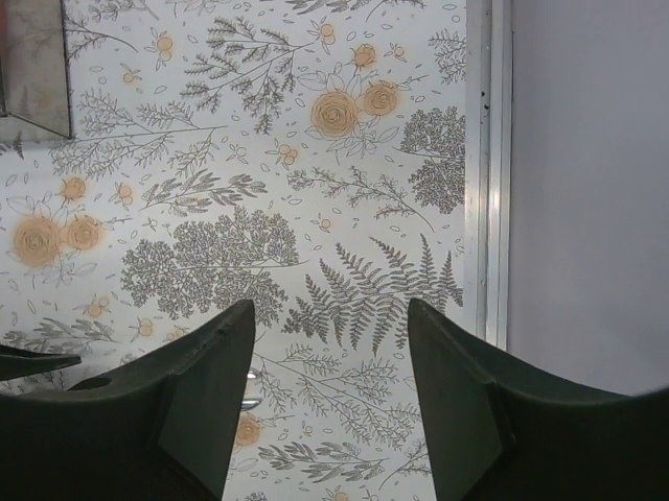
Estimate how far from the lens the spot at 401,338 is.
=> ~13.9 in
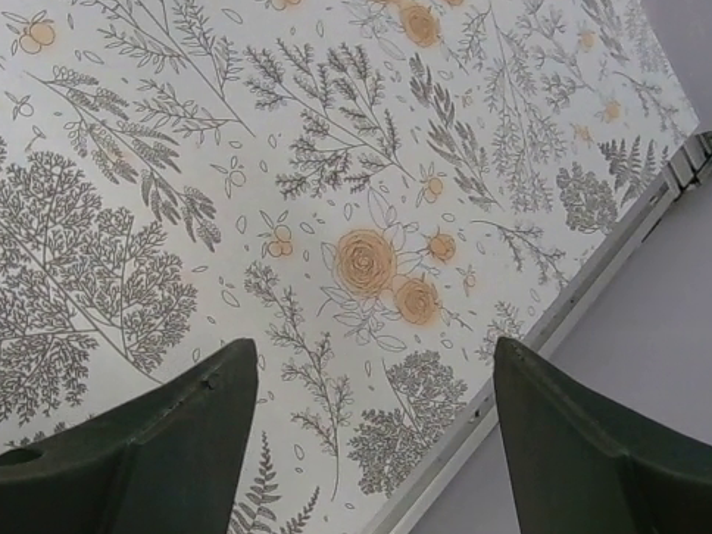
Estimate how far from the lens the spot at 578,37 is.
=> ~17.4 in
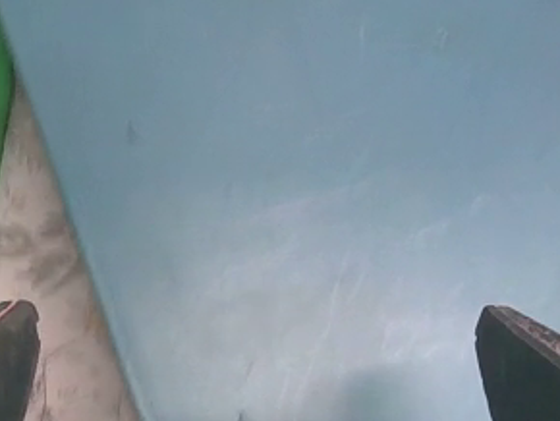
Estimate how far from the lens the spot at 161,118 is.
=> ~7.9 in
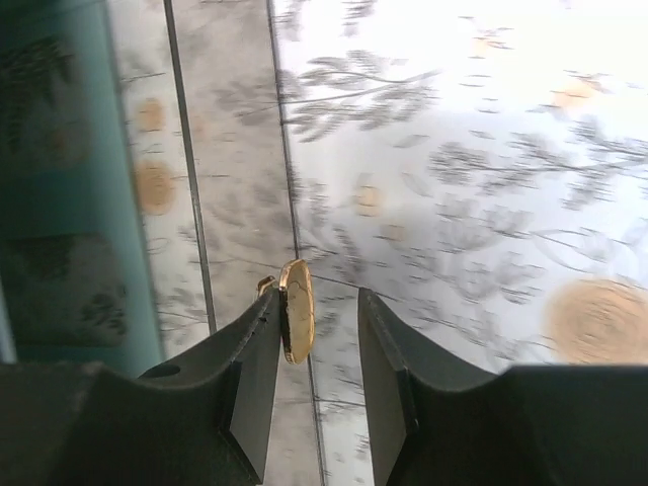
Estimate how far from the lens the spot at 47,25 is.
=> ~8.5 in
